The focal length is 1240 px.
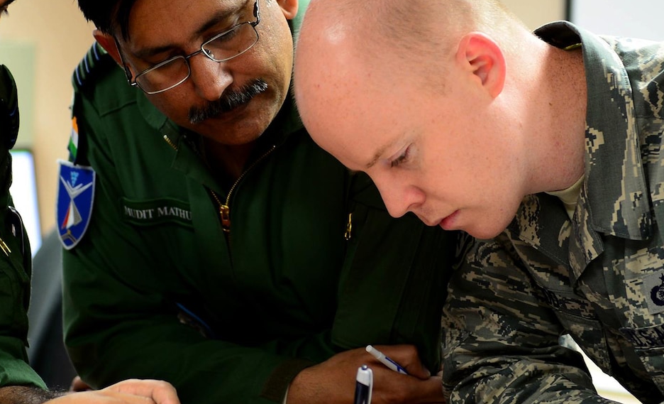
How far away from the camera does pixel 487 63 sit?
1.56 meters

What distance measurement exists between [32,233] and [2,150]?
115 inches

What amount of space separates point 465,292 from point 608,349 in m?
0.22

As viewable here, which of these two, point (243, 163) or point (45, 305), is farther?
point (45, 305)

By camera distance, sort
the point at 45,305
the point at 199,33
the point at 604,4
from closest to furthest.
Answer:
the point at 199,33 < the point at 45,305 < the point at 604,4

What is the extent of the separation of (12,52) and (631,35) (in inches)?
94.6

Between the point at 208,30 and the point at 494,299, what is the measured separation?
0.62m

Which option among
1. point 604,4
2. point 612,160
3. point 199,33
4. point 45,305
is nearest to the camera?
point 612,160

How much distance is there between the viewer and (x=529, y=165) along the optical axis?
1.63m

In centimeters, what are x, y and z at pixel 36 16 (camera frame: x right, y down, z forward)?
(-122, -77, 504)

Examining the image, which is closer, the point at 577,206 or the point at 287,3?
the point at 577,206

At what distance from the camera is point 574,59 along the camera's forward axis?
170 centimetres

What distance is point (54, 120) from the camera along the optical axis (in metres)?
5.16

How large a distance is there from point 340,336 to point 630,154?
0.68 m

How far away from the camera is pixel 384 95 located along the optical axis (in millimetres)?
1524

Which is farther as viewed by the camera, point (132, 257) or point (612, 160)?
point (132, 257)

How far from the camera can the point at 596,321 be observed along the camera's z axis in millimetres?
1757

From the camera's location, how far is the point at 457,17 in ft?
5.12

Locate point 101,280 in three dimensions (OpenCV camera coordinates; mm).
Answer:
(-417, 143, 2238)

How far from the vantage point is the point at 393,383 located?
2000 millimetres

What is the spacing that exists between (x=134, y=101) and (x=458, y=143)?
891mm

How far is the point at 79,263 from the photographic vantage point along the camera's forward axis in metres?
2.25

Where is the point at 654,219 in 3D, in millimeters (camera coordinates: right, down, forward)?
(399, 20, 1573)
